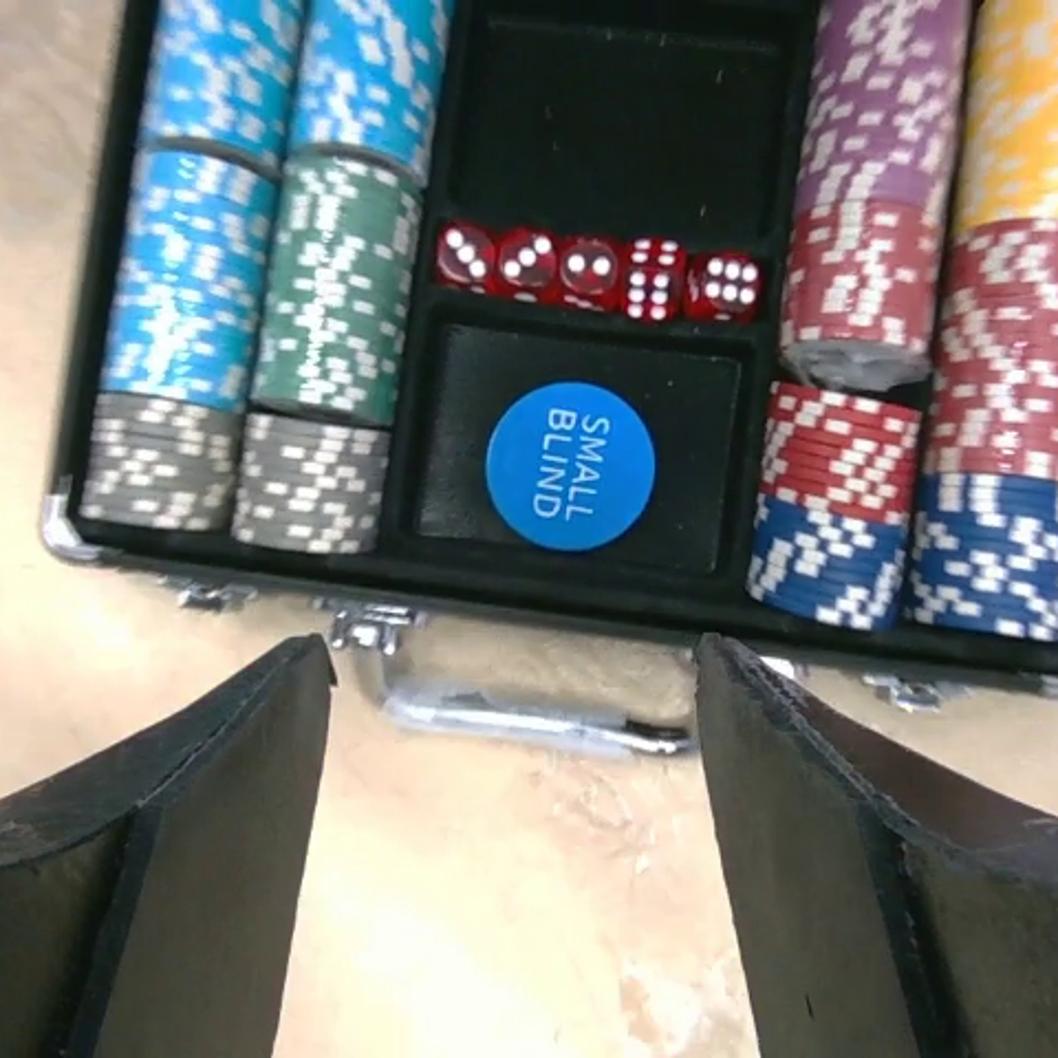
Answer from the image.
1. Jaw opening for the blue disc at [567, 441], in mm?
49 millimeters
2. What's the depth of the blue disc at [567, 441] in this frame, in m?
0.284 meters
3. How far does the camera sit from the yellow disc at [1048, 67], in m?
0.249 meters
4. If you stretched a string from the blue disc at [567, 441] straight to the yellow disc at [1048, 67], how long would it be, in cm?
16.1 centimeters
